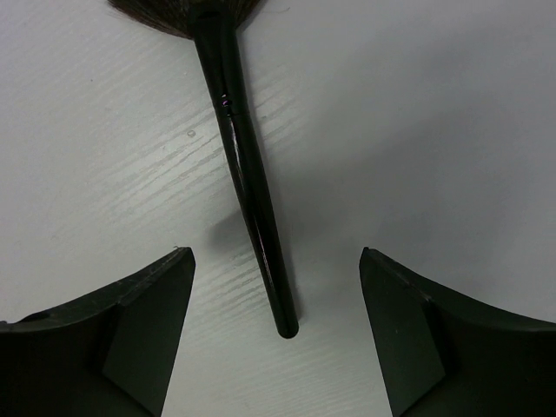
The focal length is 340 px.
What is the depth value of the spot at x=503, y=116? The depth is 13.6 centimetres.
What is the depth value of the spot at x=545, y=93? Somewhere near 13.3 centimetres.
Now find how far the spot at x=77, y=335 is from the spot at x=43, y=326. It's about 0.6 centimetres.
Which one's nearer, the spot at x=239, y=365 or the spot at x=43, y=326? The spot at x=43, y=326 is in front.
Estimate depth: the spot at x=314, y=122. About 14.5 centimetres.
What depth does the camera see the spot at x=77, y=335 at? It's roughly 6.5 centimetres from the lens.
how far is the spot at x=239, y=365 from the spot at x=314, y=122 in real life roughly 13.1 centimetres
